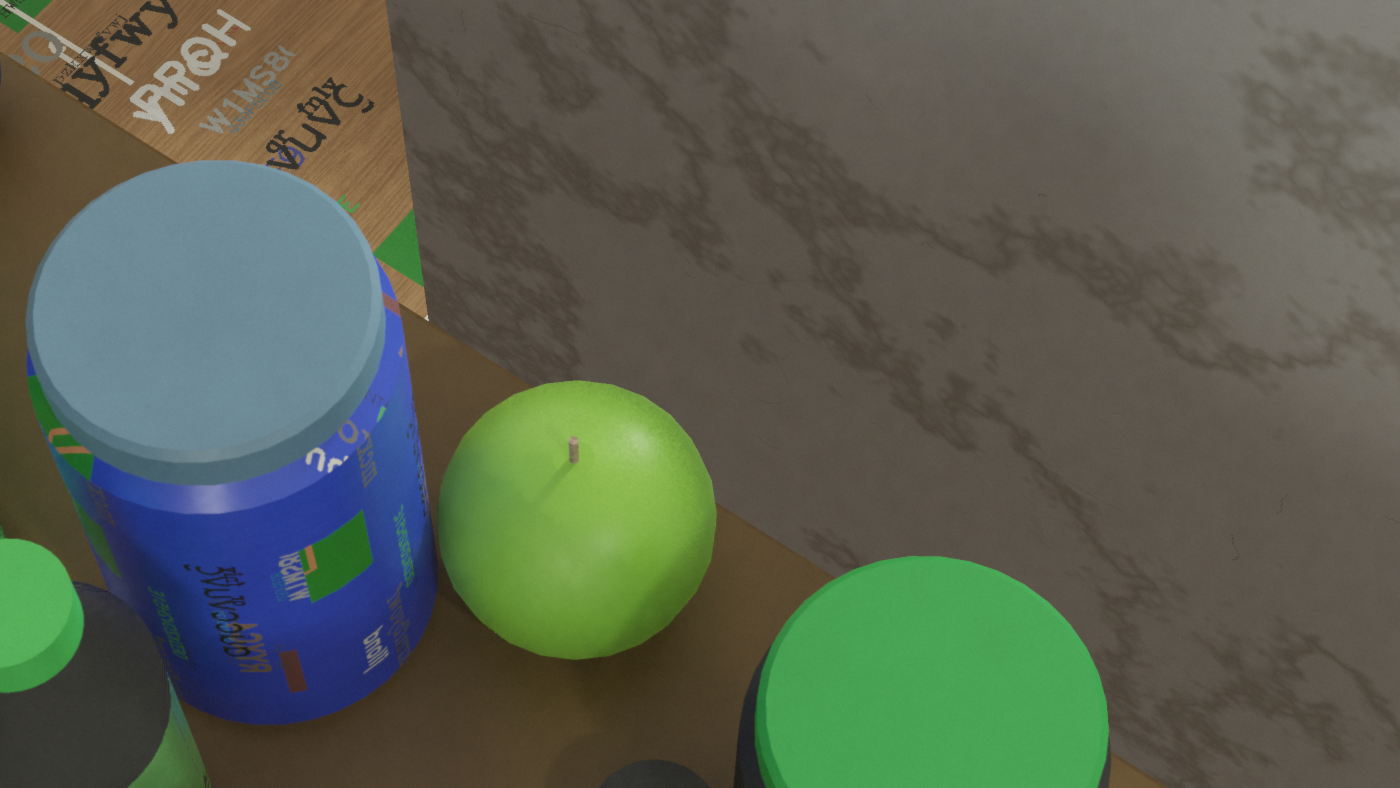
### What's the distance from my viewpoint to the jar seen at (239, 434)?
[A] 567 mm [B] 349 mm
A

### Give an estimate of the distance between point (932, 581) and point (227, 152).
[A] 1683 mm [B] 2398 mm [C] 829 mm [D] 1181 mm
D

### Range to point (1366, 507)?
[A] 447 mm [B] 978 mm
B

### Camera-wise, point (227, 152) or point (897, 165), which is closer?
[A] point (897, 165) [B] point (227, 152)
A

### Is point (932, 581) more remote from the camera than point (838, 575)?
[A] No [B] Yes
A

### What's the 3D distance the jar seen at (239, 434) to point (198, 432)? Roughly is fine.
9 mm

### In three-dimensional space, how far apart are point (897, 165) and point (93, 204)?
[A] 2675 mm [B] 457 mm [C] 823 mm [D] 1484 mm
B

